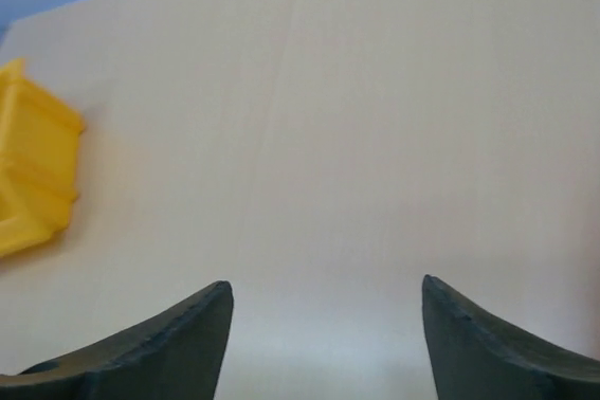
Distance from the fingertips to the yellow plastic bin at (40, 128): 38.8 centimeters.
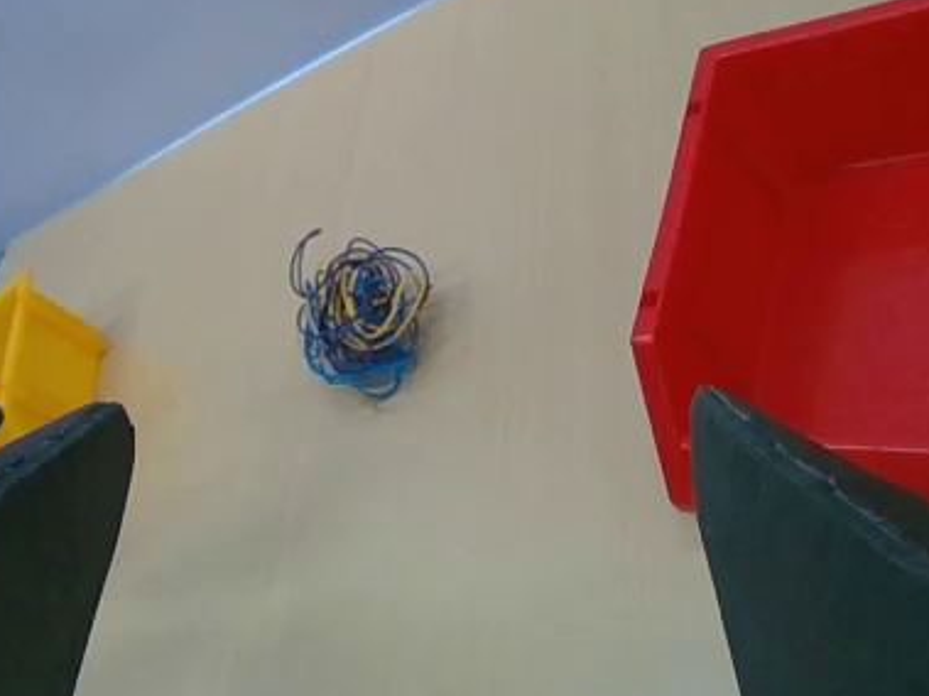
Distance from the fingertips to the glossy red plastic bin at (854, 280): 28.3 centimeters.
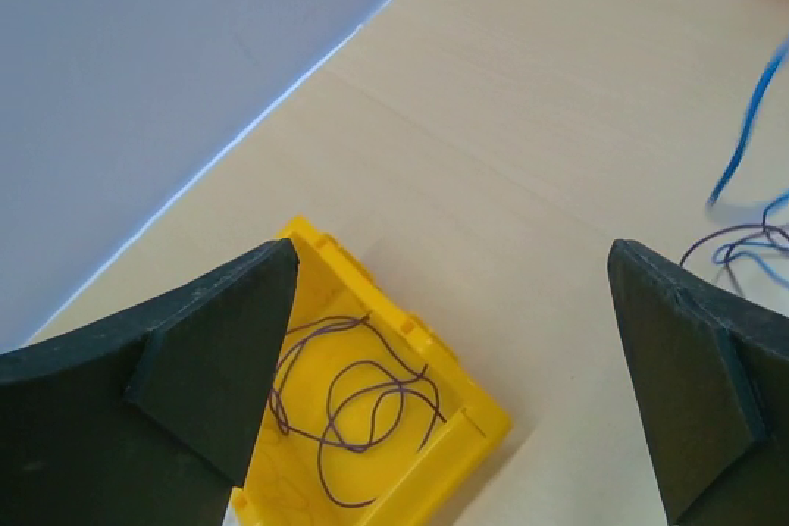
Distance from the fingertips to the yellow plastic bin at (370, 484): 24.2 centimeters.
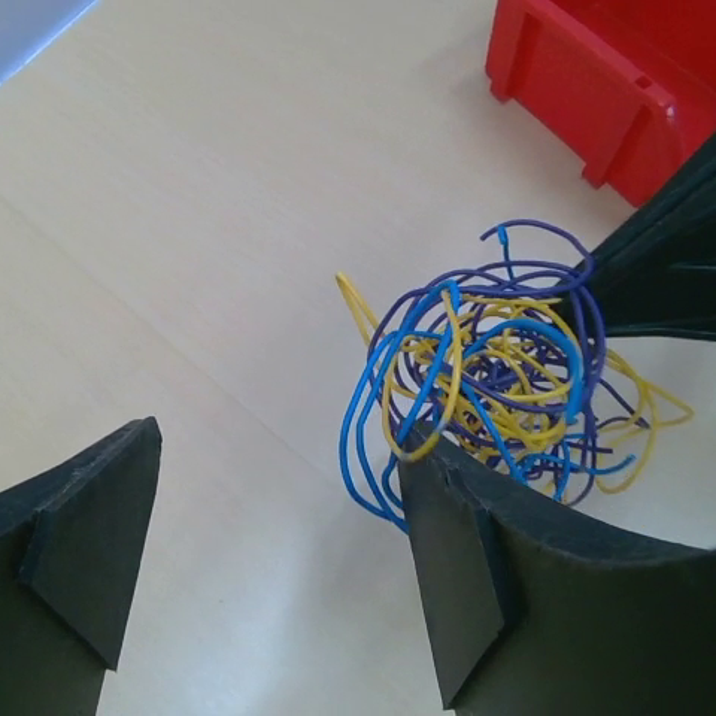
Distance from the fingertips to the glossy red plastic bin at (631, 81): 27.8 centimeters.
